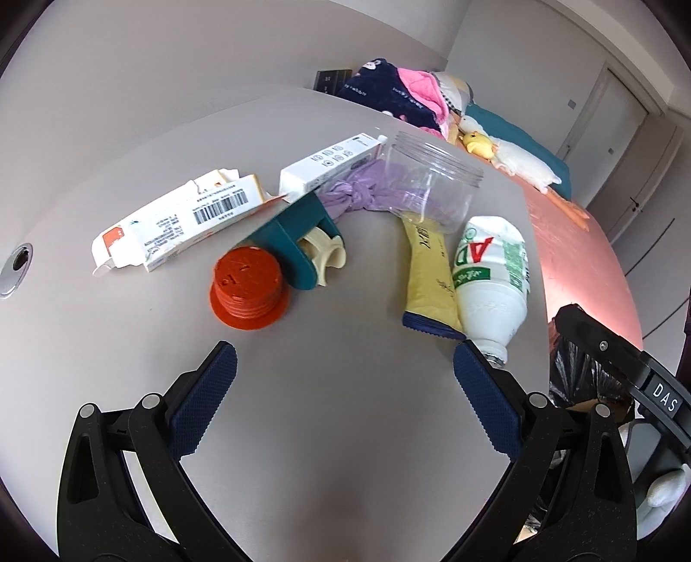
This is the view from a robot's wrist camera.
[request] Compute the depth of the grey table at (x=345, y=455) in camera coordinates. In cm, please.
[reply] 11.3
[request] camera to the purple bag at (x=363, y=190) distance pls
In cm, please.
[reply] 21.7
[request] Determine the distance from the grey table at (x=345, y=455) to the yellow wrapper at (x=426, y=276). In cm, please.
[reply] 11.6
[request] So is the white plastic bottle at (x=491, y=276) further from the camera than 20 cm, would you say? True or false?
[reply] False
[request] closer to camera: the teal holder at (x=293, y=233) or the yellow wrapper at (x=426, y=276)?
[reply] teal holder
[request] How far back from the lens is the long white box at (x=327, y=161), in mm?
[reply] 221
